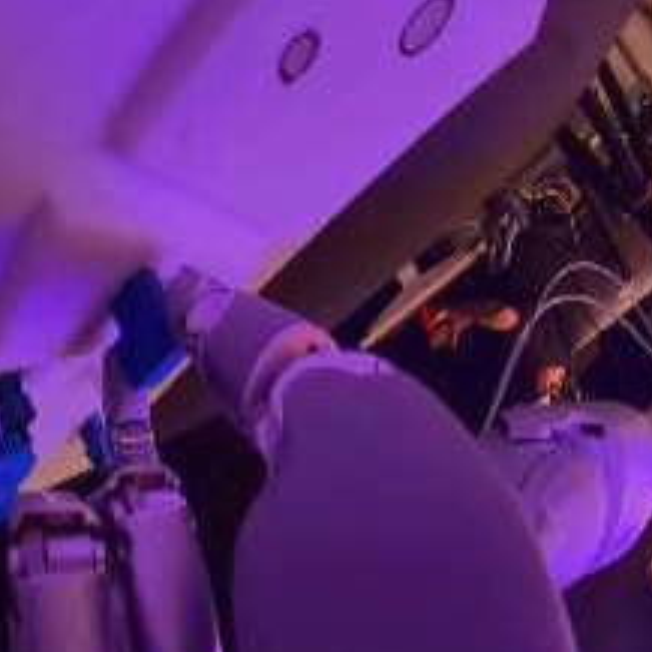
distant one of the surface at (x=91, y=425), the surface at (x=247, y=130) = surface at (x=91, y=425)
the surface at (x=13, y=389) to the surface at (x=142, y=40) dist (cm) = 10.4
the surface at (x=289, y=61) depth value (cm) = 10.0
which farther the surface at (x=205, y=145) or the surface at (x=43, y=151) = surface at (x=205, y=145)
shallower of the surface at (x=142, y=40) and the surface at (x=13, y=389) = surface at (x=142, y=40)
